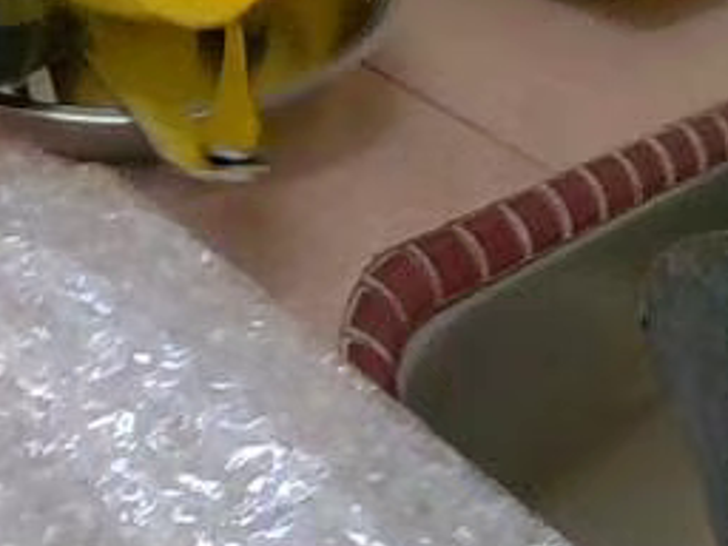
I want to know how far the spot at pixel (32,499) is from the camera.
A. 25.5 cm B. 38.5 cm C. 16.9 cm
C. 16.9 cm
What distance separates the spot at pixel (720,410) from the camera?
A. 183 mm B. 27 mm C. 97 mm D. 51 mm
C. 97 mm
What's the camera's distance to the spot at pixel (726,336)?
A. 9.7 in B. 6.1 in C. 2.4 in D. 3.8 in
D. 3.8 in
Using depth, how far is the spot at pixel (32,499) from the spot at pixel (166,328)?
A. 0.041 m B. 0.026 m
A. 0.041 m
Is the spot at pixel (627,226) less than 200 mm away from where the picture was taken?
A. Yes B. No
B. No
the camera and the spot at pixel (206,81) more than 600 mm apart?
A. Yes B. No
B. No
